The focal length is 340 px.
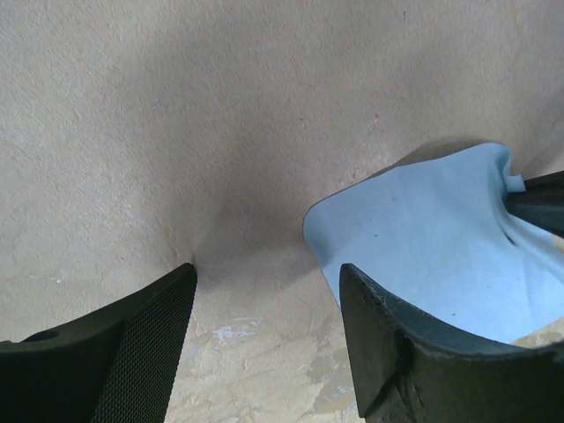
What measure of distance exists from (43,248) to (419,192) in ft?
0.527

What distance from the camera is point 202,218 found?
14.3 centimetres

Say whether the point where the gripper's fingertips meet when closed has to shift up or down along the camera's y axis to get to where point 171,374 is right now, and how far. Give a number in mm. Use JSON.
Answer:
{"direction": "down", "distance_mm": 28}

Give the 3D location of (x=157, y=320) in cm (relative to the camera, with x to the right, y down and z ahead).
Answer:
(-3.8, 3.1, 10.0)

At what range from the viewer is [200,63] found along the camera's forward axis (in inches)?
4.76

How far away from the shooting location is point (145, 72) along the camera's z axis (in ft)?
0.391

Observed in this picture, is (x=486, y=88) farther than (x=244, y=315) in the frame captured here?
No

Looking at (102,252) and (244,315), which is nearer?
(102,252)

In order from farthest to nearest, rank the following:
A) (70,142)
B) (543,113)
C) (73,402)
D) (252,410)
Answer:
1. (252,410)
2. (543,113)
3. (70,142)
4. (73,402)

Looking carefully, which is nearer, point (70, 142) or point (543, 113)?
point (70, 142)

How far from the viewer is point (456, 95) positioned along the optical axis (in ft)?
0.459

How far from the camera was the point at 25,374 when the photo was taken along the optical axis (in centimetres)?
5.0

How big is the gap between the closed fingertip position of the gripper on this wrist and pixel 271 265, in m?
0.009

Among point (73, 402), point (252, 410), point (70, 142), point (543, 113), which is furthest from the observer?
point (252, 410)

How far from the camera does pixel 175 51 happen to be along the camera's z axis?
11.8 cm

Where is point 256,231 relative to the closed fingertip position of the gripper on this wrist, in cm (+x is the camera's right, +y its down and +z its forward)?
(-0.5, -1.8, 0.1)

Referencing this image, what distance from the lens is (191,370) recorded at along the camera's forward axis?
6.82 inches

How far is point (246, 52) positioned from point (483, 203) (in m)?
0.126

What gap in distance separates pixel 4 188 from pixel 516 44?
0.676ft

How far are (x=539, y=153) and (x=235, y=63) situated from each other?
14.2cm

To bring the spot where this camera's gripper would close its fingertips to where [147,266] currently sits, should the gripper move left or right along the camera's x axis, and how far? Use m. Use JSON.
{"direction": "left", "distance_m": 0.052}

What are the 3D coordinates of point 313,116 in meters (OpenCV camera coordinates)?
(0.010, -0.038, 0.134)

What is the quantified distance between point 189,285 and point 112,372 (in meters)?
0.060

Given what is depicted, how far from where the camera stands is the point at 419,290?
176 mm

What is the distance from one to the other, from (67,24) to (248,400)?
189 millimetres

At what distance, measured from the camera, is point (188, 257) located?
5.87 inches

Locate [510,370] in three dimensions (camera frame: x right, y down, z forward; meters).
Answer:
(0.029, 0.020, 0.043)
